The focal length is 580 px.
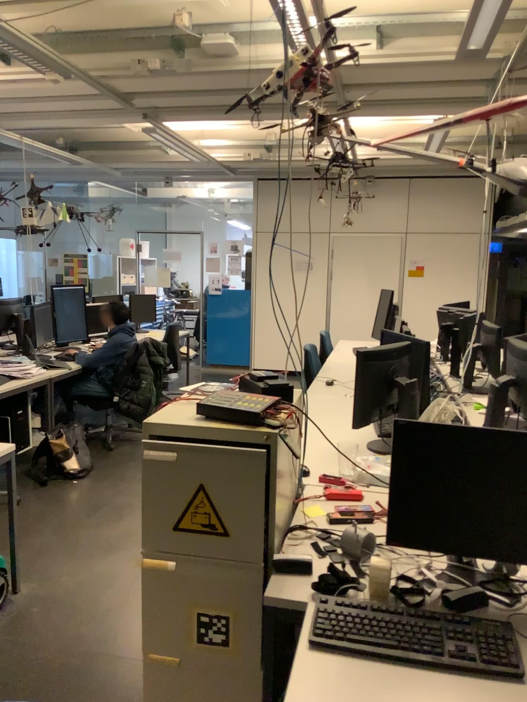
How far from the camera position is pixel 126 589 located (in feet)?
9.15

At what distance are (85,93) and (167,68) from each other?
29.1 inches

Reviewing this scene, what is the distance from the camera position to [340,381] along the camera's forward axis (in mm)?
2580

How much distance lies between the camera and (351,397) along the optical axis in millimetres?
2600

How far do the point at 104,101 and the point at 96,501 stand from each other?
298 centimetres

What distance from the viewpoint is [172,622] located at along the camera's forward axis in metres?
1.74

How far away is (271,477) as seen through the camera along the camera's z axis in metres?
1.71

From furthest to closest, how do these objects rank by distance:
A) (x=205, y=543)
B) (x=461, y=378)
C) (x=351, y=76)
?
(x=461, y=378) > (x=351, y=76) > (x=205, y=543)

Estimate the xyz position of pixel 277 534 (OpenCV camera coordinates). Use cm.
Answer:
(5, 60, 181)

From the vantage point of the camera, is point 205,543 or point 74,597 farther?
point 74,597

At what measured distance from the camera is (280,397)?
1989mm

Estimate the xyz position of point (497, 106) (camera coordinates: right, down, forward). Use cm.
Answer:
(74, -74, 183)

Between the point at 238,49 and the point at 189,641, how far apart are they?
3421 millimetres

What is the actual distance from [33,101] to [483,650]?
4.59m

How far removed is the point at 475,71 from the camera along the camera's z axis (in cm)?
360

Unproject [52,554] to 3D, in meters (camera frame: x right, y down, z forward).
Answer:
(-1.13, 1.13, 3.12)

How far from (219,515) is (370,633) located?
0.53 meters

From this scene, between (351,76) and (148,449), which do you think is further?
(351,76)

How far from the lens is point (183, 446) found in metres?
1.66

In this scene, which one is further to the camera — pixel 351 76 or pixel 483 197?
pixel 351 76

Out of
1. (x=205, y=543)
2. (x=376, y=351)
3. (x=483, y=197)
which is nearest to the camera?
(x=205, y=543)

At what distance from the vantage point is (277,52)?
368 cm

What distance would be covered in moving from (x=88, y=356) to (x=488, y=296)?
3.15m
